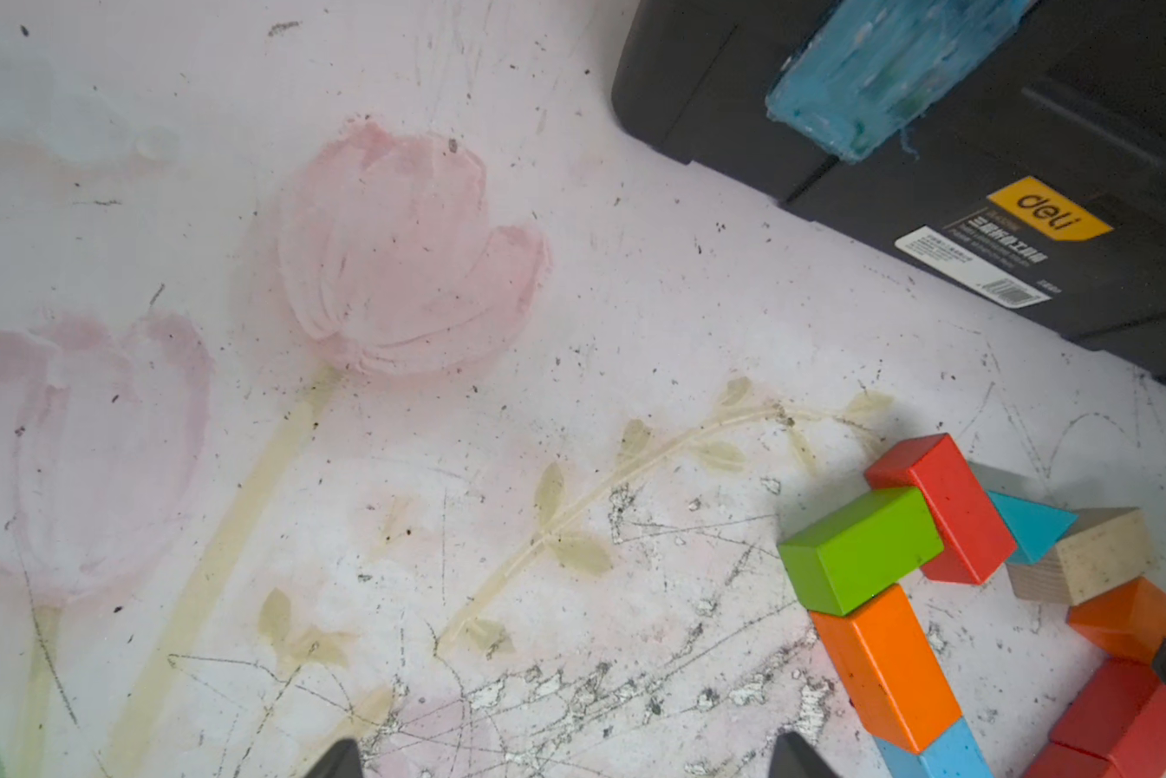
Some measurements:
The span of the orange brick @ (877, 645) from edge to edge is 4cm.
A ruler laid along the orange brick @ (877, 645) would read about 6cm.
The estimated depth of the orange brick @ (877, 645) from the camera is 24cm.
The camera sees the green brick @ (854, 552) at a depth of 25cm.
